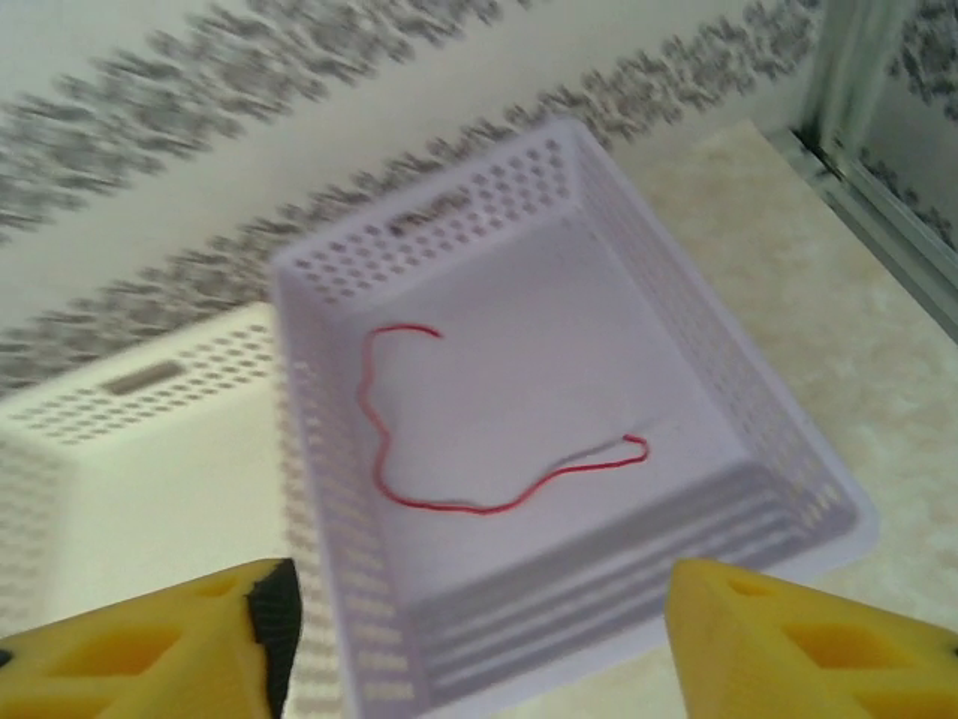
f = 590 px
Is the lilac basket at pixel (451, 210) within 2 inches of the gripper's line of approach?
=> yes
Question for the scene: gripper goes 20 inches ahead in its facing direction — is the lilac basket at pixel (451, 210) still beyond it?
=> no
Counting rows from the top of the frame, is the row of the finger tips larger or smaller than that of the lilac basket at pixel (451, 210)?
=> larger
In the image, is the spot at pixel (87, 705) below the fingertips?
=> yes
